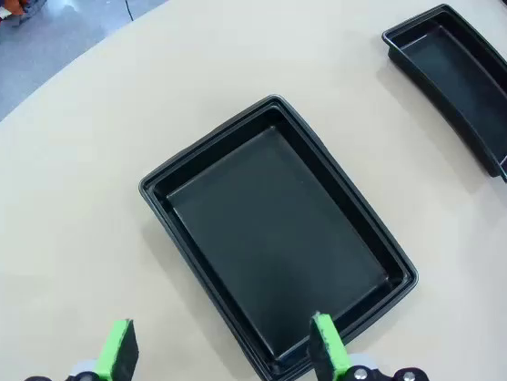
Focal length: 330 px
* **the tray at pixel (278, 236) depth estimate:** 26.2 cm
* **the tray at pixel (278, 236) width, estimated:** 13.6 cm
